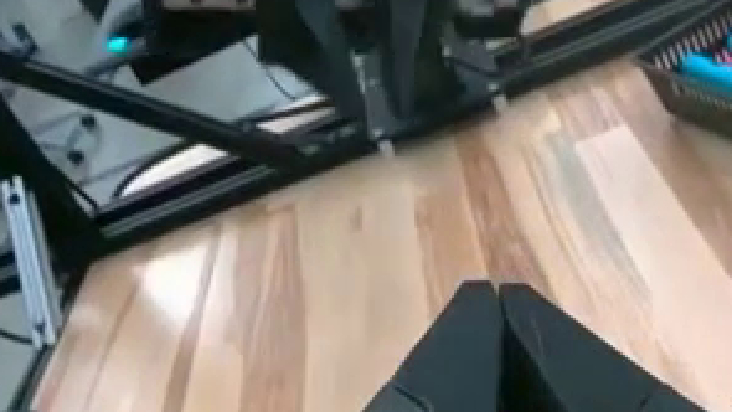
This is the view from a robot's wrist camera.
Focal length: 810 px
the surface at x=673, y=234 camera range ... 483 mm
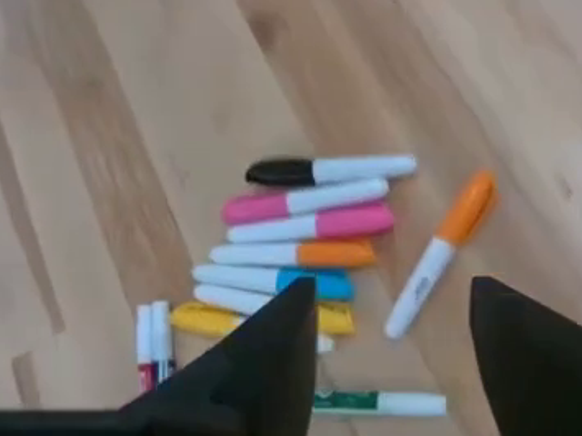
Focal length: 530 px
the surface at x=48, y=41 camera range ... 363 mm
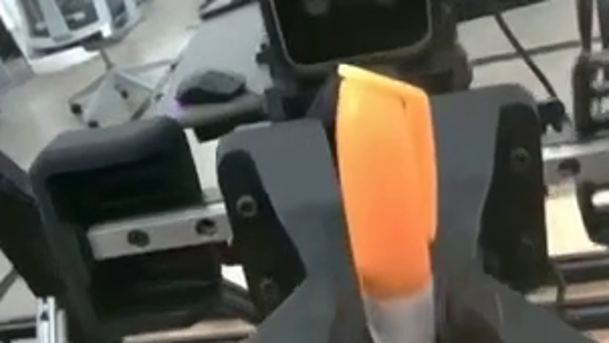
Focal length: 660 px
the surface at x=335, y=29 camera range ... 180 mm
